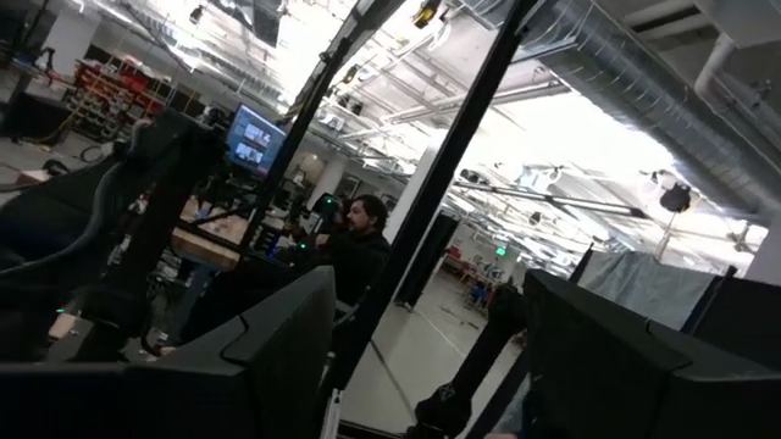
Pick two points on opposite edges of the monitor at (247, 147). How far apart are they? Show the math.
Physical size: about 40.7 cm
Endpoints: (238, 164), (265, 119)
Size in the image = sqrt((265 - 238)^2 + (164 - 119)^2) = 52 px
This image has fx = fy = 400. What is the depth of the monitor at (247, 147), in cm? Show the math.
Depth = focal length * physical size / size in the image = 400 * 40.7 / 52 = 313.1 cm
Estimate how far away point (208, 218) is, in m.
1.94
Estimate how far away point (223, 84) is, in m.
4.91
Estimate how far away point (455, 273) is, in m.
5.21
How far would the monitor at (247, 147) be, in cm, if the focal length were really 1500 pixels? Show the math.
Depth = focal length * physical size / size in the image = 1500 * 40.7 / 52 = 1174.0 cm
